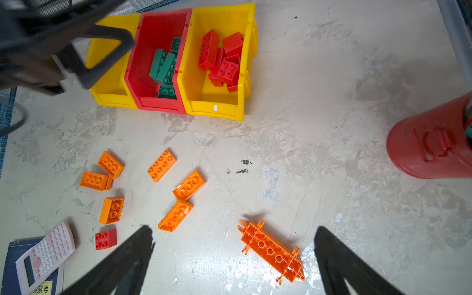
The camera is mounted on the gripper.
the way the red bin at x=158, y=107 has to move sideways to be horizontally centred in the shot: right.
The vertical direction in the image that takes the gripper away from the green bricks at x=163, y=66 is down.
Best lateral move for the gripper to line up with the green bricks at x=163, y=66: left.
